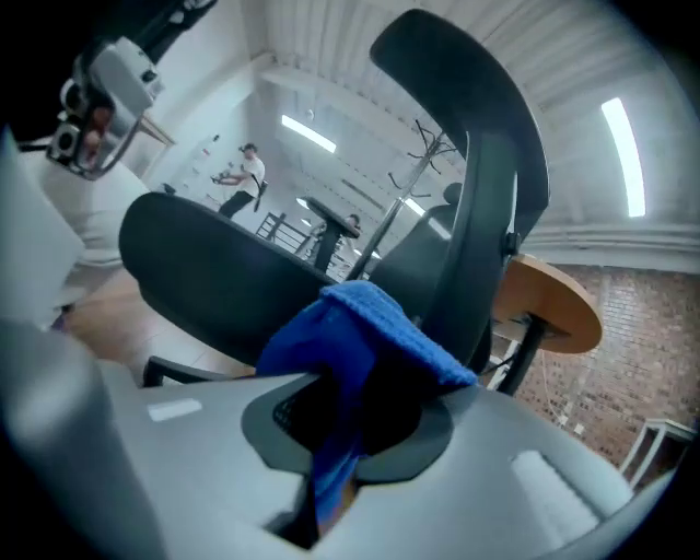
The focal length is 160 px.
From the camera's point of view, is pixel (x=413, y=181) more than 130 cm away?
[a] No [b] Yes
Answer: a
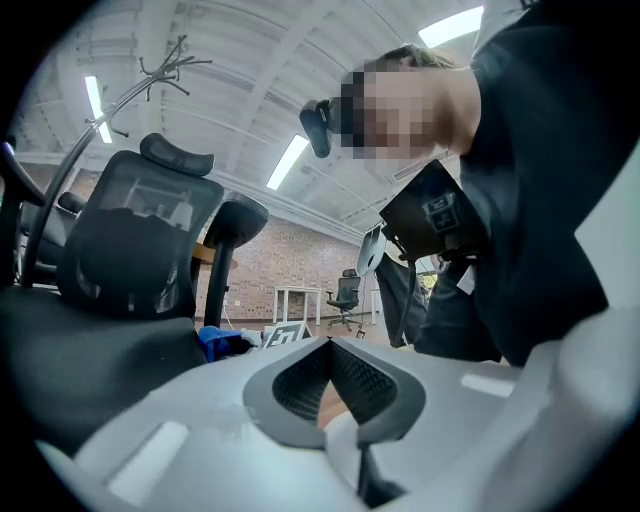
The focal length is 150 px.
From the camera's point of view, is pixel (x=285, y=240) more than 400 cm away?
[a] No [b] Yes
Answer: a
